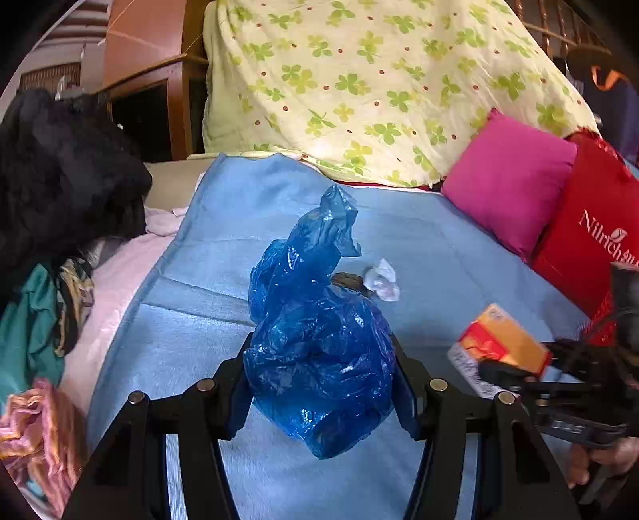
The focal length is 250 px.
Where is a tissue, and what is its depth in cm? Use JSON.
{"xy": [382, 280], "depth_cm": 29.4}
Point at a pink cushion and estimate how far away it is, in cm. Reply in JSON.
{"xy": [507, 184], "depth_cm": 41.5}
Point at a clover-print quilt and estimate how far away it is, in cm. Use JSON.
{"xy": [380, 88], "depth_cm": 70.6}
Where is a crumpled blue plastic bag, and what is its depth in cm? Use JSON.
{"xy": [320, 352], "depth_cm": 7.8}
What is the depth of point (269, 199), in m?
0.503
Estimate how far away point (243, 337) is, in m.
0.256
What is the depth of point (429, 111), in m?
0.711
